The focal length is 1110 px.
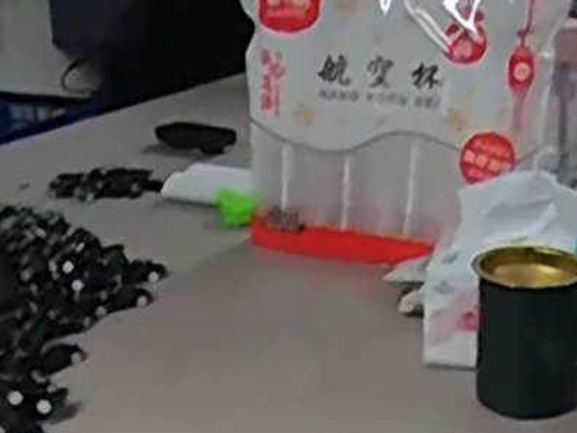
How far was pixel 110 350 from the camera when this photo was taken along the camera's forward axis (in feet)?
2.826

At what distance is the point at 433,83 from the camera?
0.964 m

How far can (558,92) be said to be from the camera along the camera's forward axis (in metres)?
1.270

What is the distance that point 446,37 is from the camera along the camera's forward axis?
958 millimetres

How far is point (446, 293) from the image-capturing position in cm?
79.8

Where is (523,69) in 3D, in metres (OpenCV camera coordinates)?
(0.202, -0.127, 0.949)

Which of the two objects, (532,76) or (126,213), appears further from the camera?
(126,213)

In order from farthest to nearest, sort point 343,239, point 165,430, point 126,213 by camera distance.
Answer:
point 126,213 → point 343,239 → point 165,430

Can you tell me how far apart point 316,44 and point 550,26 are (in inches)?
8.24

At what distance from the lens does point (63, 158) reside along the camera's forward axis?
1.456m

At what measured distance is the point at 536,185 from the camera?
77.5 centimetres

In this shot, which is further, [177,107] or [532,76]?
[177,107]

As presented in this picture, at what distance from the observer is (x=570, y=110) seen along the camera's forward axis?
4.107 feet

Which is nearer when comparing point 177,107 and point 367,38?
point 367,38

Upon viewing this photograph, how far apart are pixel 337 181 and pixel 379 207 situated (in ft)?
0.153

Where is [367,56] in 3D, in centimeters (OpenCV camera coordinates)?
(7.1, -14.2, 98.7)

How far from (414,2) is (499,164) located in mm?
158

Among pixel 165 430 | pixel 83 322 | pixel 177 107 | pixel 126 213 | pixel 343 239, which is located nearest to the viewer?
pixel 165 430

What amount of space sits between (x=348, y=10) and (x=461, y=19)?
4.01 inches

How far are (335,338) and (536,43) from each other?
0.305 m

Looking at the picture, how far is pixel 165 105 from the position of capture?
4.975 ft

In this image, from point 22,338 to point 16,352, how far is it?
37 millimetres

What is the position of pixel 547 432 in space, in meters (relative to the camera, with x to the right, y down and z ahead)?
(0.167, 0.139, 0.706)
